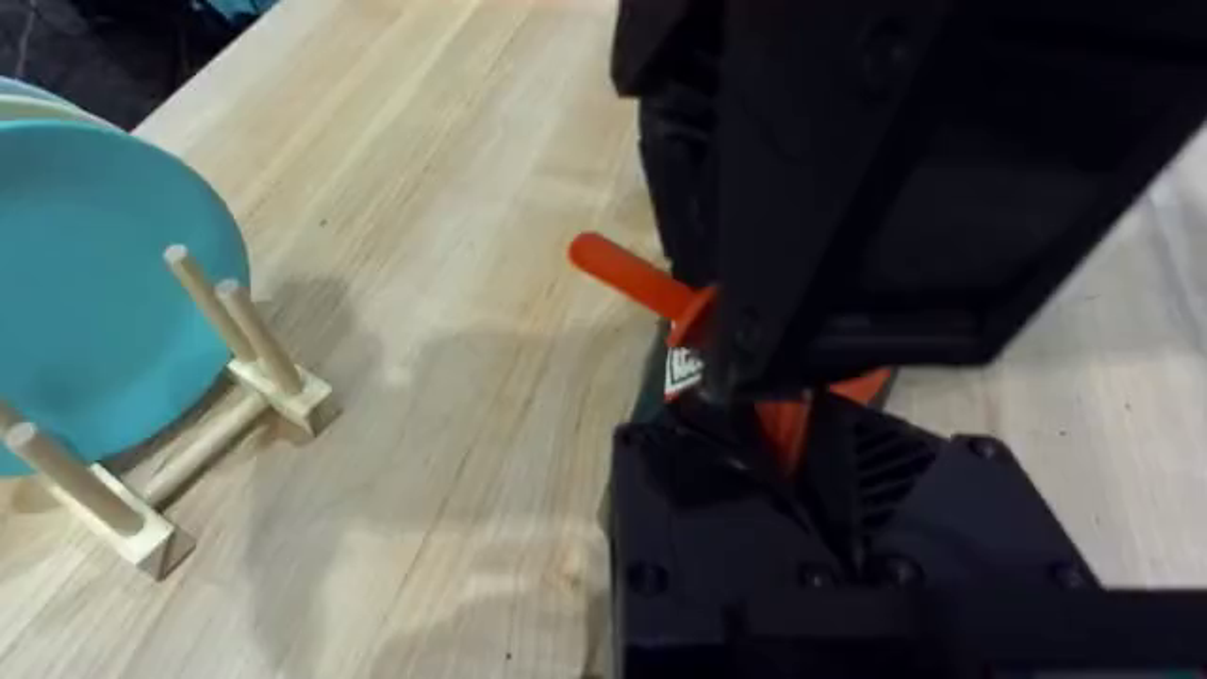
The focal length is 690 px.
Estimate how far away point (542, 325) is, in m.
0.298
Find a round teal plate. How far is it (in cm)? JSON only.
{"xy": [110, 347], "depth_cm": 23.0}
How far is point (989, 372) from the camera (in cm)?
28.6
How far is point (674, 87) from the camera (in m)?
0.162
